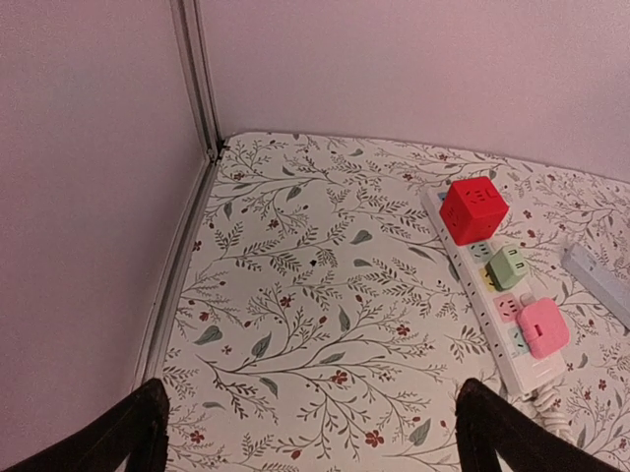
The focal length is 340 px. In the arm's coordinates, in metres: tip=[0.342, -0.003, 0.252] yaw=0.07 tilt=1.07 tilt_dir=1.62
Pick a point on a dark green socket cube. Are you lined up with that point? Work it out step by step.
Dark green socket cube: at (506, 267)
Spot straight below the gripper: (303, 432)
Gap right in the image ≈ 0.227 m
Gap up in the image ≈ 0.153 m
Image right, in the arm's axes = (cos(yaw), sin(yaw)) = (cos(0.07), sin(0.07)) = (0.998, 0.070)
Image up, in the arm's axes = (-sin(yaw), cos(yaw)) = (-0.070, 0.998)
Move = gap right × image right + gap up × image up = 0.227 × (0.998, 0.070) + 0.153 × (-0.070, 0.998) = (0.216, 0.169) m
Goal = tip + move = (0.342, -0.003) + (0.216, 0.169) = (0.558, 0.166) m
Length of the move = √(0.216² + 0.169²) = 0.274 m
Lined up (within 0.02 m)? 0.274 ≥ 0.02, so no
